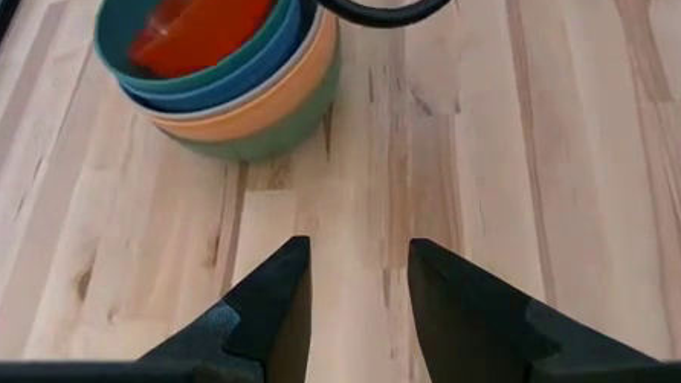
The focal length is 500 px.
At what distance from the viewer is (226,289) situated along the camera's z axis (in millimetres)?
378

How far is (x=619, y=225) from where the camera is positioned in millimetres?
336

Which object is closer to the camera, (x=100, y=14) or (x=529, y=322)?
(x=529, y=322)

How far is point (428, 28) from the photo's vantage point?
44.2 cm

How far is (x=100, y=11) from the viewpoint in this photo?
345mm

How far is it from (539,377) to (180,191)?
403 millimetres

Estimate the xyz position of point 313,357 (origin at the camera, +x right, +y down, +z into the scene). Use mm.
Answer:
(-19, 114, 343)

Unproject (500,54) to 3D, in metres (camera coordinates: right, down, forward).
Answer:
(0.132, -0.115, 0.414)

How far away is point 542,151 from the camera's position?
369 mm

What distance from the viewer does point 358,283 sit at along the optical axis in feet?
1.18

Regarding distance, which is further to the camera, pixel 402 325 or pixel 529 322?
pixel 402 325

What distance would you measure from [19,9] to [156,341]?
1.632 feet

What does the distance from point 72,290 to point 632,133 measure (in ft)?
1.50

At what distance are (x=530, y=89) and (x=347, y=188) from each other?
0.539 ft

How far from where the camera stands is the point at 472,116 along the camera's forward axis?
1.294ft

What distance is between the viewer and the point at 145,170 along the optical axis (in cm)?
44.6

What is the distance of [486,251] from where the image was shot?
348 millimetres

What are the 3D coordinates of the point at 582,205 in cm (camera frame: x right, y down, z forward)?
(16.6, 0.9, 34.6)

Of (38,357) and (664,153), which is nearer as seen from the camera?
(664,153)

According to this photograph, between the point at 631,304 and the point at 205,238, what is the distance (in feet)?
1.00

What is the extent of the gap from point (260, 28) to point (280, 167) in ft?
0.41

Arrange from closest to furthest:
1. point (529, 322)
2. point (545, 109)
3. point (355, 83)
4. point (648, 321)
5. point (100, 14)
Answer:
1. point (529, 322)
2. point (648, 321)
3. point (100, 14)
4. point (545, 109)
5. point (355, 83)

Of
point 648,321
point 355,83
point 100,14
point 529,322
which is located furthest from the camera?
point 355,83
